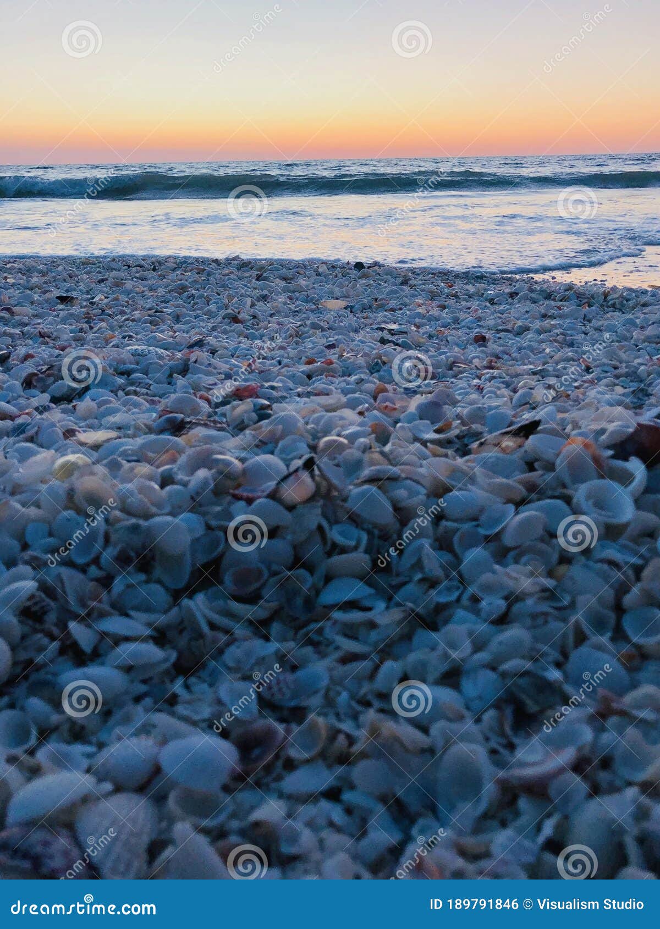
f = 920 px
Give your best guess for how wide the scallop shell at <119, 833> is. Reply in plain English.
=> The span of the scallop shell at <119, 833> from edge to edge is 2.7 cm.
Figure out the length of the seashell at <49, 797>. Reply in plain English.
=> The real-world length of the seashell at <49, 797> comes to approximately 3.0 cm.
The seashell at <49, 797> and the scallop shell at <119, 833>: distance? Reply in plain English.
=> The scallop shell at <119, 833> lies at a distance from the seashell at <49, 797> of about 2.6 cm.
